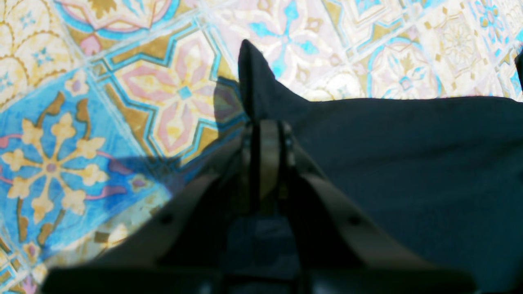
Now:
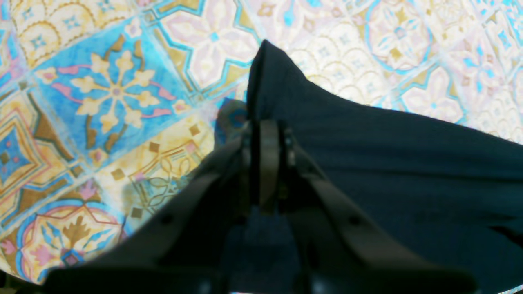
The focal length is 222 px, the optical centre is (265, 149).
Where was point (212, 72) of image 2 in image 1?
[182, 137]
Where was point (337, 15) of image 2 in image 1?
[336, 63]
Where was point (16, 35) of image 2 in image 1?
out of view
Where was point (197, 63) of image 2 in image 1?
[162, 127]
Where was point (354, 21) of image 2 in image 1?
[354, 70]
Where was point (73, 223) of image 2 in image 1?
out of view
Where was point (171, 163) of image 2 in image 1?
hidden
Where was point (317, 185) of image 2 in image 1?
on the gripper
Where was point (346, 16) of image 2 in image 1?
[346, 63]
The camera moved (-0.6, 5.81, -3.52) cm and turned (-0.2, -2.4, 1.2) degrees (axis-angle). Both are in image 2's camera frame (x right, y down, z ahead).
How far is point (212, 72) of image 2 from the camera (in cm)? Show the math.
In image 1: (182, 137)
Lens distortion: small
Without the rotation = (182, 137) rotated by (0.2, 2.4, -1.2) degrees = (192, 138)
Parallax in y = 138 - 72 = 66 px
Pixels from centre = 138 - 149 = -11 px
Depth = (focal length × move down - pixels from centre × move ahead) / parallax = (222 × 5.81 - (-11) × (-3.52)) / 66 = (1289.82 - 38.72) / 66 = 1251.1 / 66 = 19.0 cm
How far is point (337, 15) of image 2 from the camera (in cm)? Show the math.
In image 1: (336, 63)
Lens distortion: small
Without the rotation = (336, 63) rotated by (0.2, 2.4, -1.2) degrees = (345, 59)
Parallax in y = 59 - 15 = 44 px
Pixels from centre = 59 - 149 = -90 px
Depth = (focal length × move down - pixels from centre × move ahead) / parallax = (222 × 5.81 - (-90) × (-3.52)) / 44 = (1289.82 - 316.8) / 44 = 973.02 / 44 = 22.1 cm
